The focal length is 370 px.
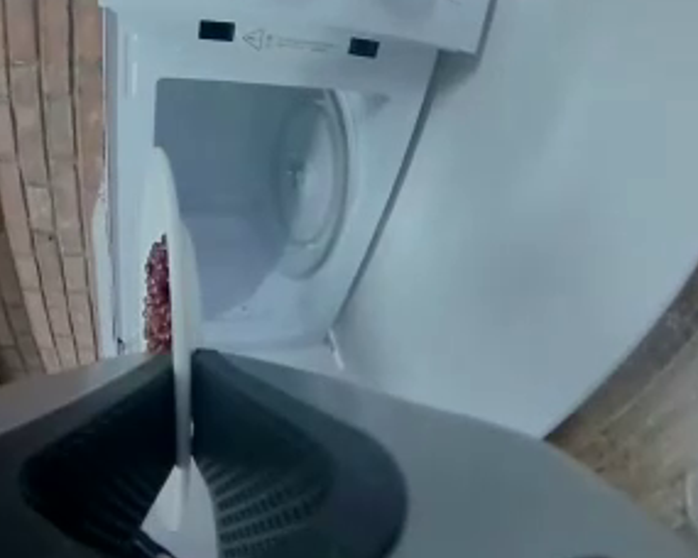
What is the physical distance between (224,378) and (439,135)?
26.7 centimetres

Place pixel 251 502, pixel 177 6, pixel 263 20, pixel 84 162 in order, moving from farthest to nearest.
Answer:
pixel 84 162
pixel 263 20
pixel 177 6
pixel 251 502

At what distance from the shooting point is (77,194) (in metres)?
0.559

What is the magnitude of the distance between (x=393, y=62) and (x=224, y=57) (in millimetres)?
124

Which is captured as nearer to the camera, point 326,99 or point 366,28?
point 366,28

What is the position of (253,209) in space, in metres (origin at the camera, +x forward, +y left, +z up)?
(0.566, 0.146, 0.107)

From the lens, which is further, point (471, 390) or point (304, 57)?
point (471, 390)

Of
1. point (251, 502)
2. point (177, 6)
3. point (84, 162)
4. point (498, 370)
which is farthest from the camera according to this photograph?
point (84, 162)

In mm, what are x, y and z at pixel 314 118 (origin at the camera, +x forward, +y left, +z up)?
(385, 30, 173)

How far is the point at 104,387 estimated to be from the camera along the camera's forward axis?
7.5 centimetres

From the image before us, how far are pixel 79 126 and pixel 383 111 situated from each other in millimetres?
533

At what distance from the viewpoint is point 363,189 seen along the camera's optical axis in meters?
0.327

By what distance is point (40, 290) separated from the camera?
0.675 metres

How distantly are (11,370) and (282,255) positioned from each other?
1.012m

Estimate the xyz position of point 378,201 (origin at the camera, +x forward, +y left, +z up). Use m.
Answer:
(0.339, -0.028, 0.067)

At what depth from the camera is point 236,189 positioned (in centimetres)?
54.2

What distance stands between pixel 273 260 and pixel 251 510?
429mm

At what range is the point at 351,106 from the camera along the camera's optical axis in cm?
31.2

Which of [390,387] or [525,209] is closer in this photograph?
[525,209]

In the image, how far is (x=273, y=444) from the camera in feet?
0.273

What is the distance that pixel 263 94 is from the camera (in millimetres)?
448

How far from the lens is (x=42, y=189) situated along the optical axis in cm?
51.9

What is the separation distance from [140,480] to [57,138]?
2.132 feet
